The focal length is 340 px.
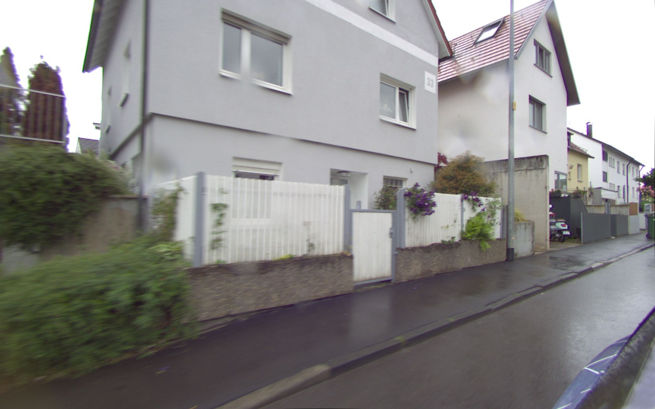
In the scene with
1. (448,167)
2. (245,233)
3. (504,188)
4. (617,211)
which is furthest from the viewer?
(617,211)

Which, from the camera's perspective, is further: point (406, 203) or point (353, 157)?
point (353, 157)

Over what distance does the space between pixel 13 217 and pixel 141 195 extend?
1573mm

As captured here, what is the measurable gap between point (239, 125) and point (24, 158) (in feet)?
10.4

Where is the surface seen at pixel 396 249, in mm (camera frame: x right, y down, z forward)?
(1315, 837, 6027)

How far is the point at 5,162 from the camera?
4.39 m

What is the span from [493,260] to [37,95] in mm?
10728

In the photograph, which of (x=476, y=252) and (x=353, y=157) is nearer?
(x=476, y=252)

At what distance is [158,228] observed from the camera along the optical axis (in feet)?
15.1

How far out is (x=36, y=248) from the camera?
4741 millimetres

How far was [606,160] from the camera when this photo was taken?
113ft

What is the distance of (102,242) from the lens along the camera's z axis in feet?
17.7

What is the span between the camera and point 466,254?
7.23 m

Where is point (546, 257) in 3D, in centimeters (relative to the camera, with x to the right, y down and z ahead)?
(596, 145, 904)

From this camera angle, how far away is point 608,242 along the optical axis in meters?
12.7

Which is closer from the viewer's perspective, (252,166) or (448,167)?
(252,166)

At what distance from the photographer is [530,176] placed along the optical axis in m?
10.7

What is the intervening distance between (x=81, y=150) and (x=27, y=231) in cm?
136

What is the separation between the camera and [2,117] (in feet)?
22.7

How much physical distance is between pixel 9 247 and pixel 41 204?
0.68 metres

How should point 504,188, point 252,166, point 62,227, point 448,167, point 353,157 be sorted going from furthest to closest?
point 504,188 → point 448,167 → point 353,157 → point 252,166 → point 62,227

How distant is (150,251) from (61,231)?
6.37ft

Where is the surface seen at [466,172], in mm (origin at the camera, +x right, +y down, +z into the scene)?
(4024, -749, 9491)
